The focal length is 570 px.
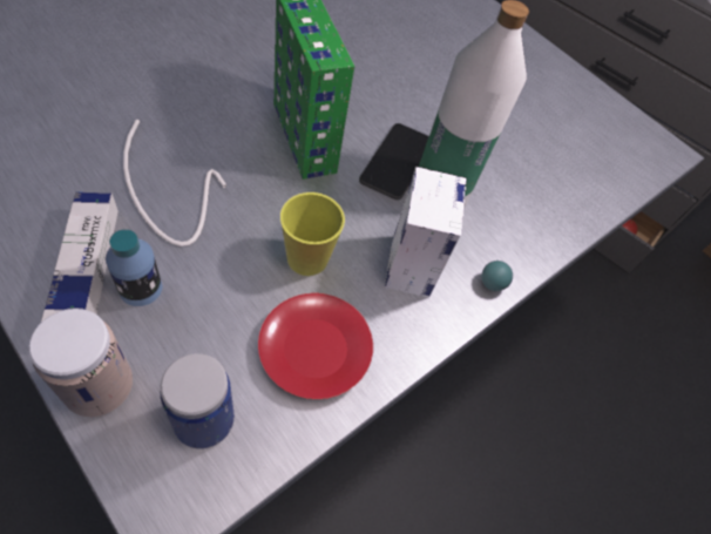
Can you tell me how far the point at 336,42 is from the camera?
2.349 feet

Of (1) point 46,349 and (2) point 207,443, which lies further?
(2) point 207,443

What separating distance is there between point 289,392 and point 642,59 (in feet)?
4.71

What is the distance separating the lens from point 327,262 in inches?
29.73

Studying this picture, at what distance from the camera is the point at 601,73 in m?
1.66

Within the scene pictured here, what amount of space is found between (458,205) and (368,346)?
0.662ft

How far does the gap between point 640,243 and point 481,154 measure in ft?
4.21

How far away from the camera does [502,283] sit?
75.6 centimetres

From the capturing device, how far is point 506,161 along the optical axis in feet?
3.04

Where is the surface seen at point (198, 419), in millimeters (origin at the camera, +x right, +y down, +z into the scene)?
(-149, 146, 541)

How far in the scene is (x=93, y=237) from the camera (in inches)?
27.51

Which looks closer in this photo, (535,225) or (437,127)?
(437,127)

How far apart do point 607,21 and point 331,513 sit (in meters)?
1.49

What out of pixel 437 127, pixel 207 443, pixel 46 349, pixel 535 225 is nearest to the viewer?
pixel 46 349

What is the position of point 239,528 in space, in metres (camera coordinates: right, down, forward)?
(-0.270, 0.613, 1.327)

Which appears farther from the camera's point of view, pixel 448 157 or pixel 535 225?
pixel 535 225

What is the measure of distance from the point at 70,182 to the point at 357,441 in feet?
3.21

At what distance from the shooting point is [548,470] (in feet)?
4.93

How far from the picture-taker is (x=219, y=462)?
2.020 ft

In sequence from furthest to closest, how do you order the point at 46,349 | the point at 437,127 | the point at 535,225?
the point at 535,225, the point at 437,127, the point at 46,349

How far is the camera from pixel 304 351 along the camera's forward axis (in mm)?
695

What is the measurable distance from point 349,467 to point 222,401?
97.1 cm

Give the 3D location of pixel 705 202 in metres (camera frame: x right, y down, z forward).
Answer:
(1.327, -0.245, 2.139)
